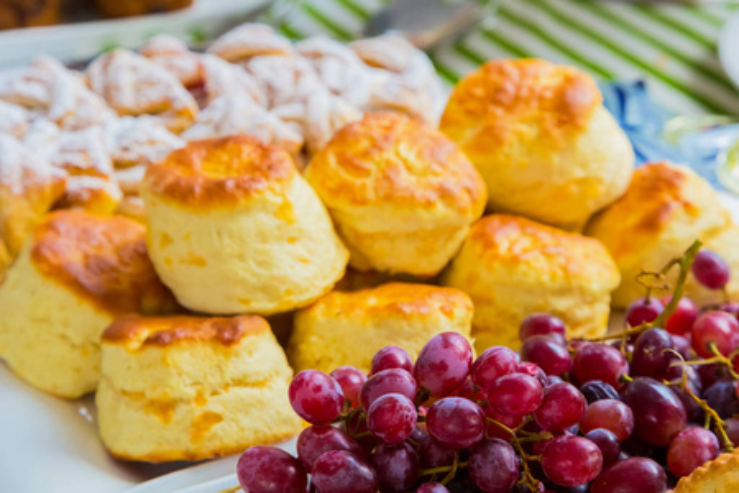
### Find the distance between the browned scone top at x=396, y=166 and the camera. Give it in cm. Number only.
48.0

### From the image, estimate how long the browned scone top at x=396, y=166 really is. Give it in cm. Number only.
5.8

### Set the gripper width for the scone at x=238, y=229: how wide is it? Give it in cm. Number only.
6.1

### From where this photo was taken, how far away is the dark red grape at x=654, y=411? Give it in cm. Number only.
39.7

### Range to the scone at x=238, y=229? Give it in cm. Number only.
45.4

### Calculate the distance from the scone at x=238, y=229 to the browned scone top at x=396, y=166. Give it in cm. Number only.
6.2

